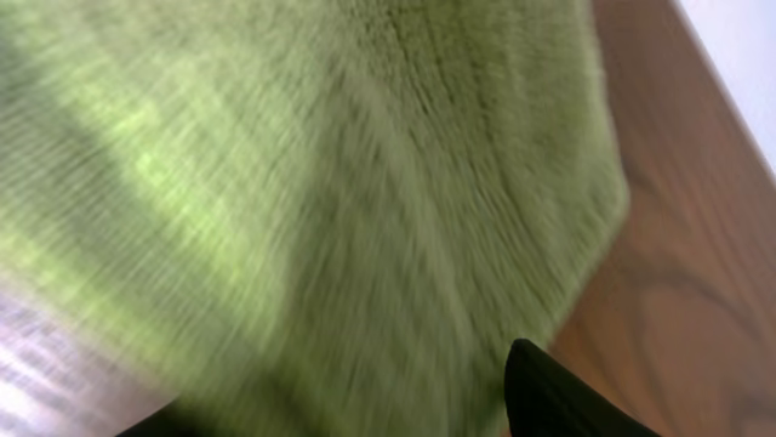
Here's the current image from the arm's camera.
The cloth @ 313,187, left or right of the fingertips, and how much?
Roughly 23 mm to the left for the cloth @ 313,187.
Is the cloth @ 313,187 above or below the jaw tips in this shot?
In the shot, the cloth @ 313,187 is above the jaw tips.
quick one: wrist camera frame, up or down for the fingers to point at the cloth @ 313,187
Up, in its own frame.
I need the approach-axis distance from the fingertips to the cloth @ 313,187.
Approximately 43 mm.
